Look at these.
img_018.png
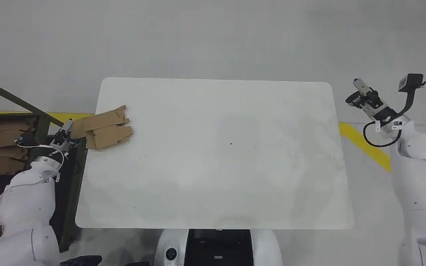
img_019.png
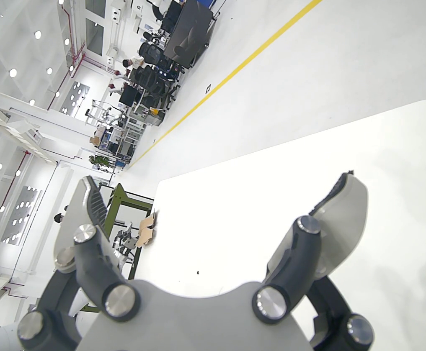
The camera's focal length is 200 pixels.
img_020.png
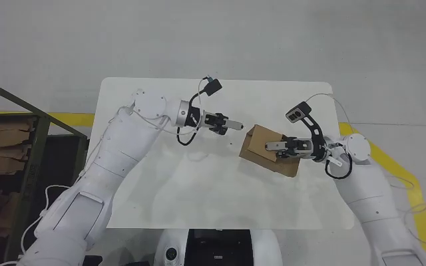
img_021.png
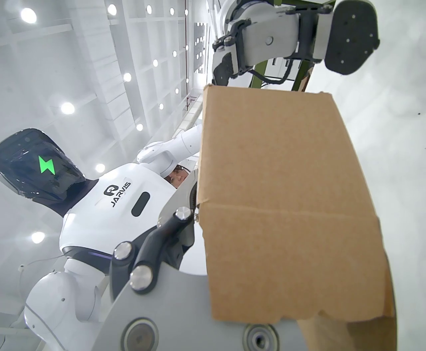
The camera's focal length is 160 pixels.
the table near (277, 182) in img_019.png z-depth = 14 in
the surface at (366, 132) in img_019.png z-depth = 10 in
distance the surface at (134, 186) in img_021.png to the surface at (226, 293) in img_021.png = 16 in
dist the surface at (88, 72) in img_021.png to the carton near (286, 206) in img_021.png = 206 in
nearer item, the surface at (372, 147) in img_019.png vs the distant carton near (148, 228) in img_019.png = the surface at (372, 147) in img_019.png
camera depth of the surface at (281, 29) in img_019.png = 62 in
